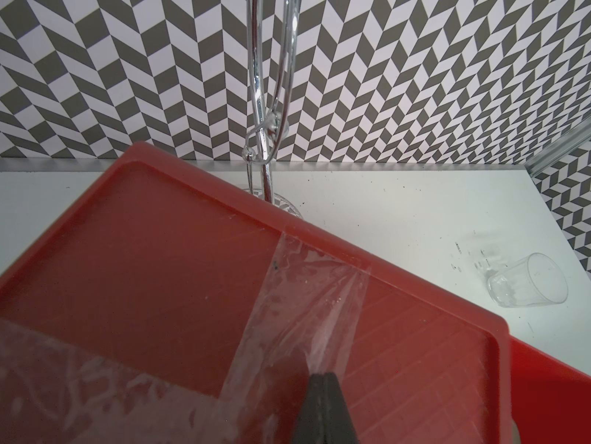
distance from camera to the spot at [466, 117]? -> approx. 46.9 cm
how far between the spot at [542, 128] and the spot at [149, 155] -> approx. 76.3 cm
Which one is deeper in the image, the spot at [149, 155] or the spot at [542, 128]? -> the spot at [542, 128]
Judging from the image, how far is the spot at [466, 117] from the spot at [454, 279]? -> approx. 28.5 cm
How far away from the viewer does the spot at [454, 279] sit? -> approx. 43.2 cm
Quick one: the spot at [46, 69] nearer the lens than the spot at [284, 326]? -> no
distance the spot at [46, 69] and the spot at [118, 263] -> approx. 32.0 cm
